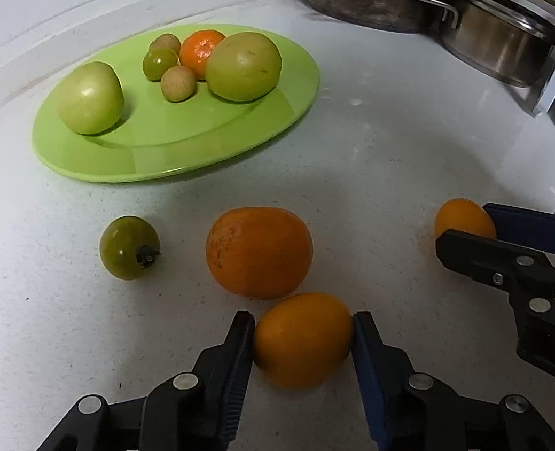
Give me the depth of the surface at <337, 218>. I need it in cm.

16.8 cm

How much deeper does the surface at <62, 41> sit in the image than the surface at <499, 377> (cm)?

14.9 cm

How far off is the surface at <62, 41> from the surface at <304, 313> (cm)?

37.9 cm

What's the distance to the surface at <540, 227> from the camera position (cm)?

12.0 cm

Could you estimate how far the surface at <525, 317> is from the camera (cm)?

7.2 cm

Quick one: the surface at <187, 129> or the surface at <304, 313>, which is farther out from the camera?

the surface at <187, 129>

